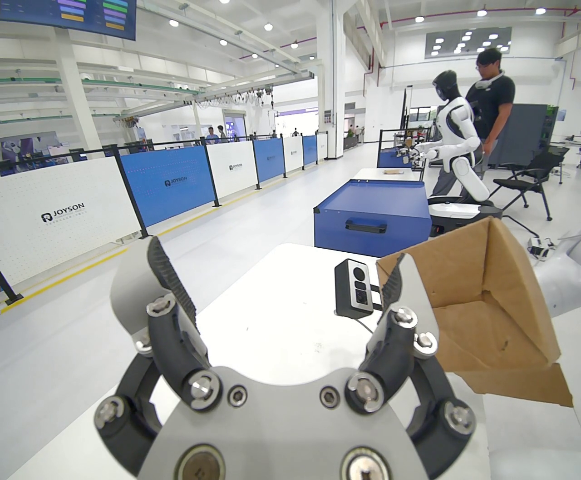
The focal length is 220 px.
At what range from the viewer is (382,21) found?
5.926 metres

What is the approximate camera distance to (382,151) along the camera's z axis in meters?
2.743

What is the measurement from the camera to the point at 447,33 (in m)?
5.532

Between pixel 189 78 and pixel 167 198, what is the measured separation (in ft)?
16.577

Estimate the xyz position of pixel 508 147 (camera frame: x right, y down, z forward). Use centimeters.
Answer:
(457.3, -198.8, 404.1)

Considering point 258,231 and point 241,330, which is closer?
point 241,330

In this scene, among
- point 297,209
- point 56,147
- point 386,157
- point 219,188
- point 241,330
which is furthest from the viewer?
point 56,147

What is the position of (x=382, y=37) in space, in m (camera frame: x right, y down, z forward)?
(3.019, -6.294, 6.146)

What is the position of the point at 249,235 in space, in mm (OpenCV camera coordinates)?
(-404, -130, 2658)

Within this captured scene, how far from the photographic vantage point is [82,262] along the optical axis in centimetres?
232.8

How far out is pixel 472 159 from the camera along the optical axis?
1.810 metres

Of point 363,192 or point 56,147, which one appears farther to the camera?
point 56,147

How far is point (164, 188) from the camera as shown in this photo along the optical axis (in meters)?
3.006

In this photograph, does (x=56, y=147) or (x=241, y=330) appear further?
(x=56, y=147)

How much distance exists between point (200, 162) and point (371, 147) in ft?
19.162

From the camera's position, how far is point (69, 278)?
205.8 cm

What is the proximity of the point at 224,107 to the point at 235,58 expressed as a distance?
5.858 feet

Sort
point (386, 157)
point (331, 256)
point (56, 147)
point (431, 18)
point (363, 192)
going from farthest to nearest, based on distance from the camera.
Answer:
point (431, 18), point (56, 147), point (386, 157), point (363, 192), point (331, 256)

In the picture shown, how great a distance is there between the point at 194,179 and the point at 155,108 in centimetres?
400.2

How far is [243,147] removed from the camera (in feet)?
13.684

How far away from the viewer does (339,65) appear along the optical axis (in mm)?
5405

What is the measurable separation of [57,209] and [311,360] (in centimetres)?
288.1

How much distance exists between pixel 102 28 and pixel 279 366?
336.5 cm
